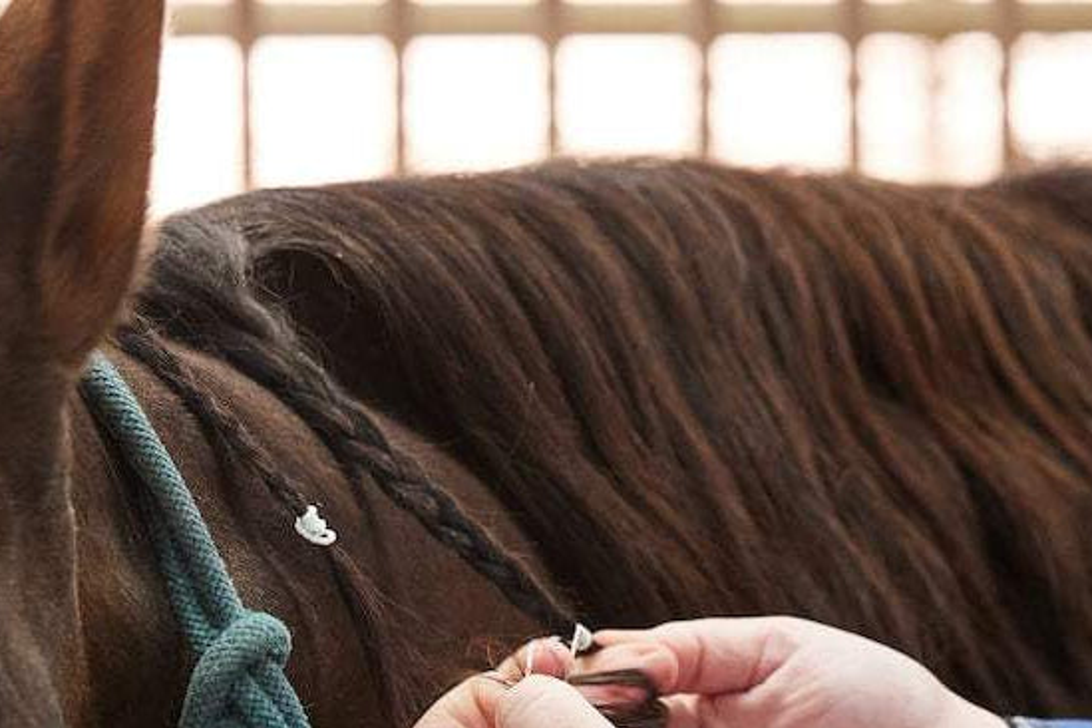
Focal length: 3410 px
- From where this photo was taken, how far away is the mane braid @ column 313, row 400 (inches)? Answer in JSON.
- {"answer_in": 52.7}
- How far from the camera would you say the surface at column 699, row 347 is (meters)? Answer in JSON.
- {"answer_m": 1.491}
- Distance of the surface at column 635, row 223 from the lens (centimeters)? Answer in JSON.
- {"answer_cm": 151.2}
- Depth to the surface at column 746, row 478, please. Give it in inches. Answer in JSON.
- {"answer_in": 57.9}
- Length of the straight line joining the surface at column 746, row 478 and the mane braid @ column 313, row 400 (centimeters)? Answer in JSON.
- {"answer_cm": 22.1}
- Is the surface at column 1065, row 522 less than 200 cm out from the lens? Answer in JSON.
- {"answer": true}
